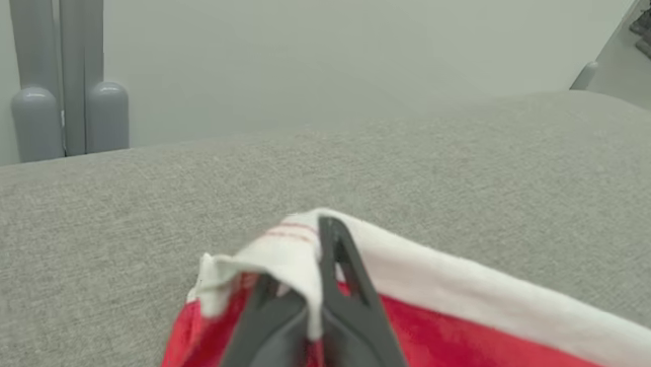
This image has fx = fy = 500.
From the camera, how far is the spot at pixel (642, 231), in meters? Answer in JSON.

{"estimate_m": 0.304}

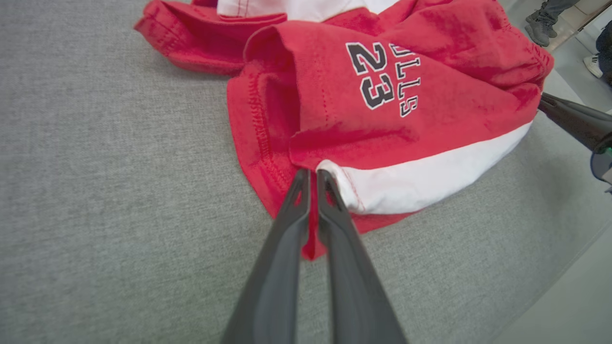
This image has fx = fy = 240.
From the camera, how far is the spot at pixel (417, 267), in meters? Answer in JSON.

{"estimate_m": 0.139}

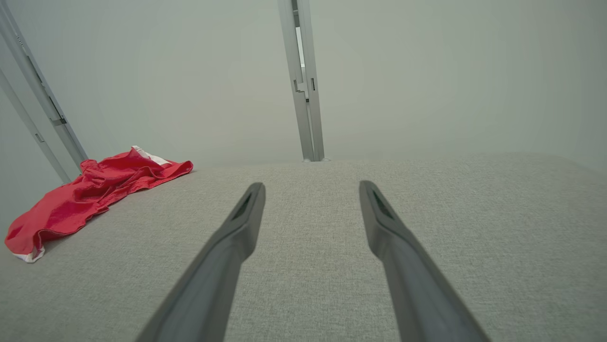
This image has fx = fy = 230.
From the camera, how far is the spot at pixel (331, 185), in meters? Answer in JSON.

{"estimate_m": 0.384}

